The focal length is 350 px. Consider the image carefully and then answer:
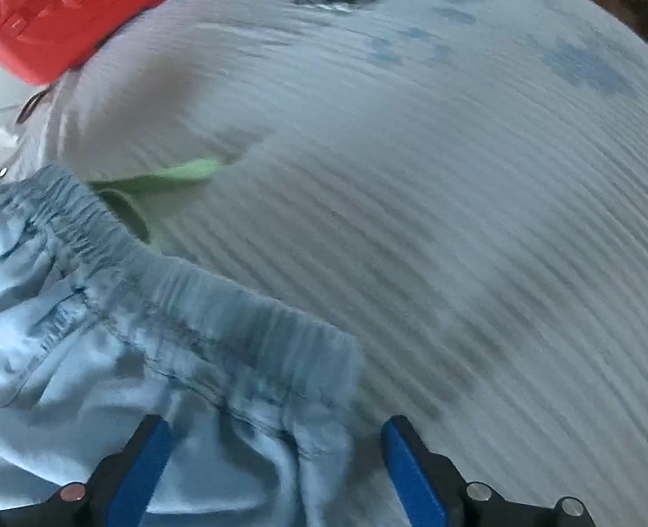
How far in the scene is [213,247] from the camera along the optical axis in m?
0.167

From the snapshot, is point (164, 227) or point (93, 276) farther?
point (164, 227)

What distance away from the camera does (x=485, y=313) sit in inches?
5.01

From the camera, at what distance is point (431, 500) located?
0.066 m

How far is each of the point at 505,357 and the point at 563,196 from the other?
82mm

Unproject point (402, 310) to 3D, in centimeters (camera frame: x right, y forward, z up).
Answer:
(3.1, 13.5, -1.7)

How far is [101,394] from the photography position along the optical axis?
126 millimetres

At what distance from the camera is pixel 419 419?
0.118 m

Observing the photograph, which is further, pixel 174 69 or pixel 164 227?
pixel 174 69

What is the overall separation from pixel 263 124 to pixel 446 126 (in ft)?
0.325

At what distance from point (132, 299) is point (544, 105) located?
236mm

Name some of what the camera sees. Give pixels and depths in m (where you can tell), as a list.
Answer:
- red case (71,8)
- green garment (164,180): 0.190 m

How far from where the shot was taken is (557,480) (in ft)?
0.313

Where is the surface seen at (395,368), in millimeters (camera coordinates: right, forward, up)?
(28, 128, -39)

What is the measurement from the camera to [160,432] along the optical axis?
0.298 ft

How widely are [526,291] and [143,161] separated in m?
0.230

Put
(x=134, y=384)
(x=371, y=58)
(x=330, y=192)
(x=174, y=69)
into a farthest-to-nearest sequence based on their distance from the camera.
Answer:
(x=174, y=69) → (x=371, y=58) → (x=330, y=192) → (x=134, y=384)

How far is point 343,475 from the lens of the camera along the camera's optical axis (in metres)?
0.113
